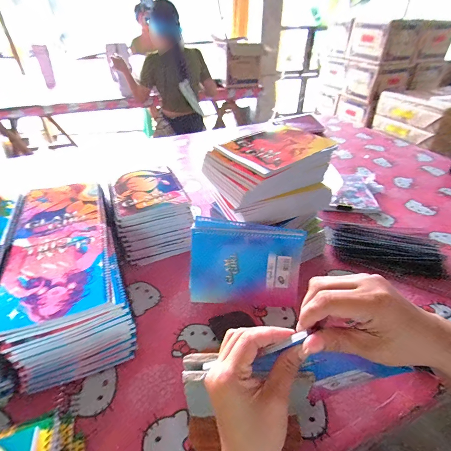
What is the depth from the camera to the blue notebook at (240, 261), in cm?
50.3
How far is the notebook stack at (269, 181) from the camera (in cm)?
54.6
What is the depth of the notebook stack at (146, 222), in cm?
65.2
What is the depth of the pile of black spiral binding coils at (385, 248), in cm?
62.7
